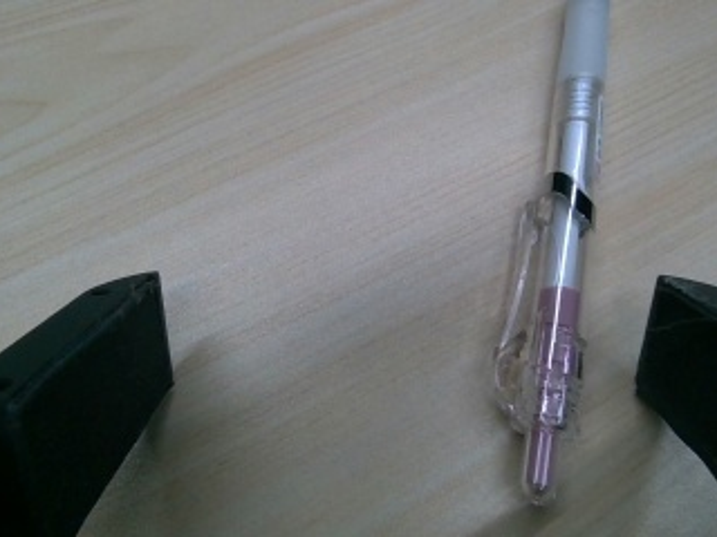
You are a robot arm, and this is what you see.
3D dist the point at x=247, y=79 to the pen @ x=556, y=303: 9.9 cm.
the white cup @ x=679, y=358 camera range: No white cup in view.
